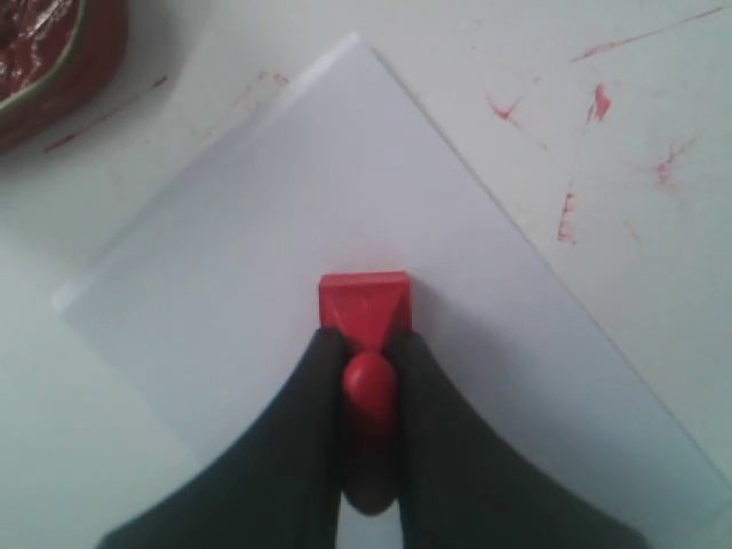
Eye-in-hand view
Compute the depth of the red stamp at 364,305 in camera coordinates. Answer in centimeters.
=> The red stamp at 364,305 sits about 11.7 centimeters away.
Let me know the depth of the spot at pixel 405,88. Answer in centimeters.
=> Its depth is about 13.7 centimeters.
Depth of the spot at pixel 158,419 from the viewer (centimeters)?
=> About 14.9 centimeters.
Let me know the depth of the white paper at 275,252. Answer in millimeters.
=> Approximately 142 millimeters.
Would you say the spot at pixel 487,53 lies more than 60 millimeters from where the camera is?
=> yes
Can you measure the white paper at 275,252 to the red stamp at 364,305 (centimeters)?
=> Best guess: 3.6 centimeters.
